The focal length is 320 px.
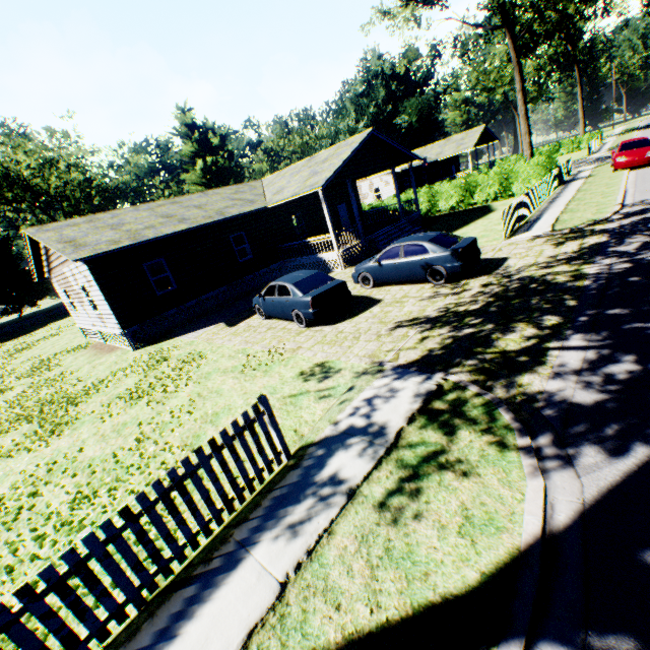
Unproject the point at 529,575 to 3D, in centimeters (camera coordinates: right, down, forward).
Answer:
(189, 232, 301)

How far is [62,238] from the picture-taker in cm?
1467

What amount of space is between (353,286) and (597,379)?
33.0 feet

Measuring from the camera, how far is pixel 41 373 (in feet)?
54.0

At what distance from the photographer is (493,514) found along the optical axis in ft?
11.8

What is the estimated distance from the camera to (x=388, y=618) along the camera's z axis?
9.92ft

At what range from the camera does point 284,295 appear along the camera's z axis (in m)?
11.5

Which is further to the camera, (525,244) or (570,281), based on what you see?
(525,244)

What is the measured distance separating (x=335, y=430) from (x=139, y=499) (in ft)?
9.93

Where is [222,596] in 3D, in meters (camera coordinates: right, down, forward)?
(-1.15, 3.05, 3.65)

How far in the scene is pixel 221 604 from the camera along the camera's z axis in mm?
3570

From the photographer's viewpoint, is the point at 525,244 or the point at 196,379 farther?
the point at 525,244

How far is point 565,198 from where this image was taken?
711 inches

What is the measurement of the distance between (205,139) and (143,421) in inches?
2342

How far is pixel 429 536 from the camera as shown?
11.8 ft

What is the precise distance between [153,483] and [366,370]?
4741mm

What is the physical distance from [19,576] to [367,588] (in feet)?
17.5

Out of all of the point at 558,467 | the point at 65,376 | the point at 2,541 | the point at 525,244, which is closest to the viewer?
the point at 558,467

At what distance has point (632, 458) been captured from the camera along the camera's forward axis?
3805 millimetres

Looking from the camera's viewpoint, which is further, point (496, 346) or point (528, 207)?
point (528, 207)

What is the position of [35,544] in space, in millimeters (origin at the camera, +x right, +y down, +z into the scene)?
(-4782, 3626, 5359)

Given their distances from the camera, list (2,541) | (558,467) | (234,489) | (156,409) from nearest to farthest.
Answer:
(558,467)
(234,489)
(2,541)
(156,409)

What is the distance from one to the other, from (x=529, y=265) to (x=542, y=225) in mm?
5378
